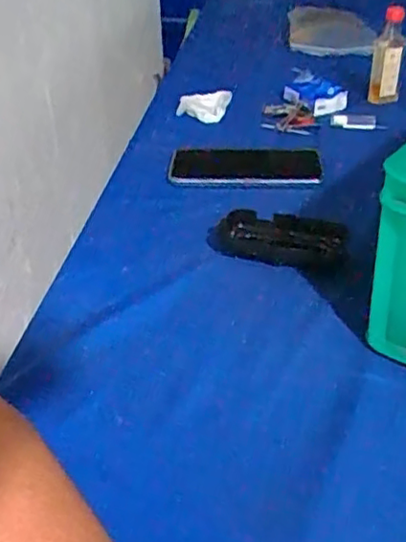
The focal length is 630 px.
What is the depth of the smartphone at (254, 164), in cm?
69.3
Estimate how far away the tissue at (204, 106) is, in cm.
80.0
